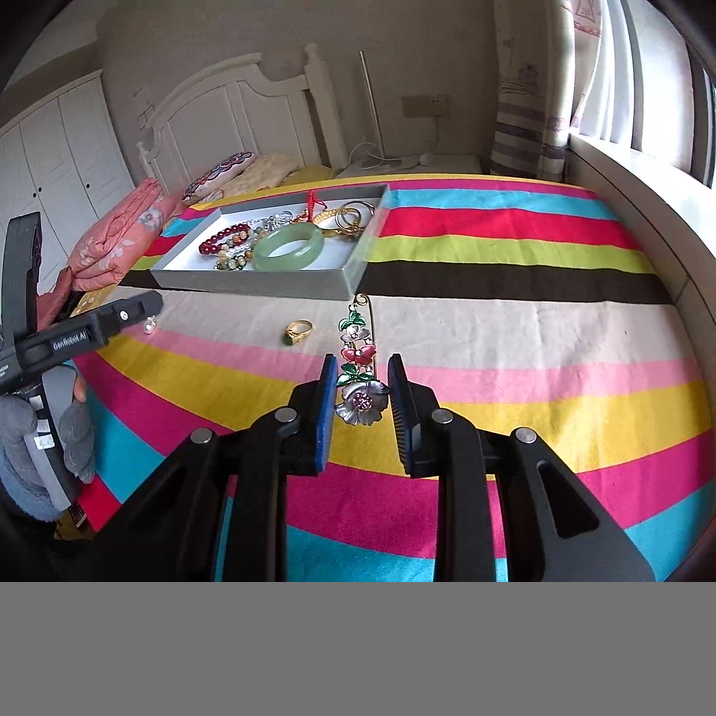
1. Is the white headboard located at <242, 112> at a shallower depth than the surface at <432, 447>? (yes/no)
No
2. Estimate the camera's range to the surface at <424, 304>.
20.4 cm
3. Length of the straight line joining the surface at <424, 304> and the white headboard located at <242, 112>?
133.2 cm
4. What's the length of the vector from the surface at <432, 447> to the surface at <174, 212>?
147.4 cm
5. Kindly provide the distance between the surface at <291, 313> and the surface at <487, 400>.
16.3 cm
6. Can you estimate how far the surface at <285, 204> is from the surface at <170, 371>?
27.3 cm
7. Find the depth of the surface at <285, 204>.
37.3 cm
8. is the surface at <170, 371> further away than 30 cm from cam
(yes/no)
No
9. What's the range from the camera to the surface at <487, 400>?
13.8 cm
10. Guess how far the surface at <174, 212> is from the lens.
110.3 cm
